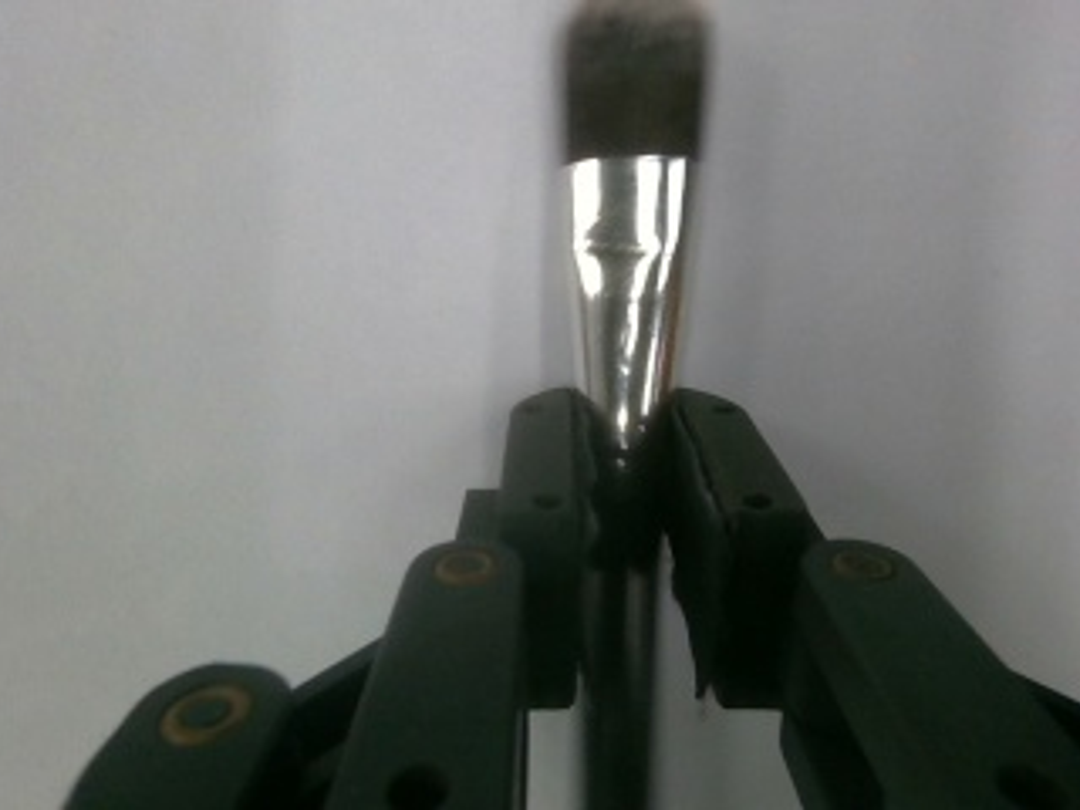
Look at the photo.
From this photo, how wide is the shiny metal ferrule at pixel (629, 194)?
Around 1.3 cm, I'd say.
The shiny metal ferrule at pixel (629, 194) — real length?
Looks like 3.5 cm.
How far away does the shiny metal ferrule at pixel (629, 194) sit from the point where this was shot?
Maybe 8.6 cm.
